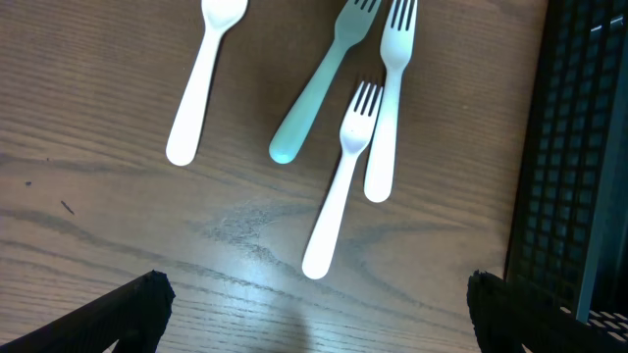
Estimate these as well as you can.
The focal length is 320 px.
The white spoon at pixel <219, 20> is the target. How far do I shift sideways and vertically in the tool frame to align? left by 7.4 cm / up by 7.4 cm
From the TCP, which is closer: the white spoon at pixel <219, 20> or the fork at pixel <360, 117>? the fork
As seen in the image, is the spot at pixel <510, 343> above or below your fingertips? below
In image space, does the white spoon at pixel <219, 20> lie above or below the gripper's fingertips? above
